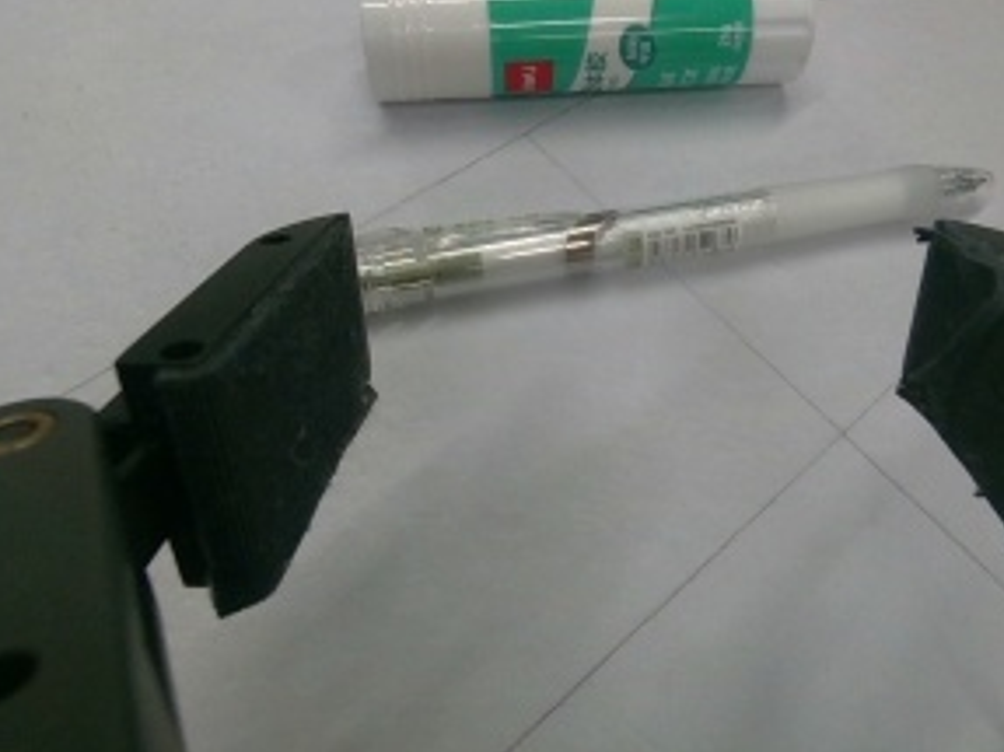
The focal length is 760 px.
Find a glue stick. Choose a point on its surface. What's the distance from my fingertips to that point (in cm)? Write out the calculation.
Where the fingertips would meet: pixel (621, 303), depth ≈ 10.8 cm
Glue stick: pixel (470, 36), depth ≈ 15.6 cm
Forward = object depth - fingertip depth = 15.6 - 10.8 = 4.8 cm
Right of the fingertips ≈ -2.9 cm
Down from the fingertips ≈ -5.7 cm
Straight-line distance = sqrt(forward^2 + right^2 + down^2) = sqrt(4.8^2 + (-2.9)^2 + (-5.7)^2) = 8.0 cm
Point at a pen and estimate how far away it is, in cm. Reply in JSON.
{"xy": [421, 264], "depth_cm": 14.0}
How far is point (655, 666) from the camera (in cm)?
11.6
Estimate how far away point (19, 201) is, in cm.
15.0
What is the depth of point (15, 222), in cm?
14.8
